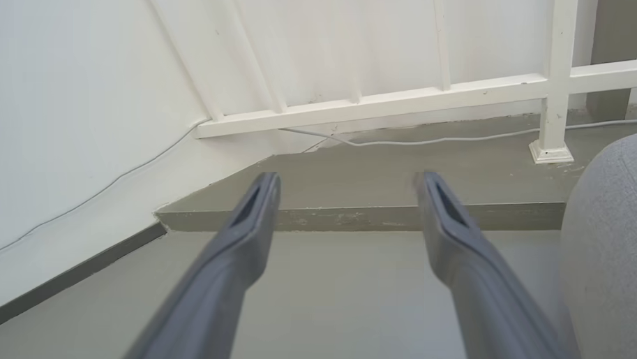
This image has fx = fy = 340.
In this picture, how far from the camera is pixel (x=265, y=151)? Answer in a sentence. The depth of pixel (x=265, y=151) is 105.9 centimetres.
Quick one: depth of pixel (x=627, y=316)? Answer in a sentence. The distance from the camera to pixel (x=627, y=316) is 26.6 centimetres.
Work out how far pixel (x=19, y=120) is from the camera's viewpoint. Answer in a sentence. In this image, the depth of pixel (x=19, y=120) is roughly 75.1 centimetres.
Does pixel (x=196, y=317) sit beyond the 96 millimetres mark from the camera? Nope
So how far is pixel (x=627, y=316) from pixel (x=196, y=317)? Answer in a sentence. The segment joining pixel (x=627, y=316) and pixel (x=196, y=317) has a length of 35.3 centimetres.
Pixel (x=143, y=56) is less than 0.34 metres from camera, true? Nope
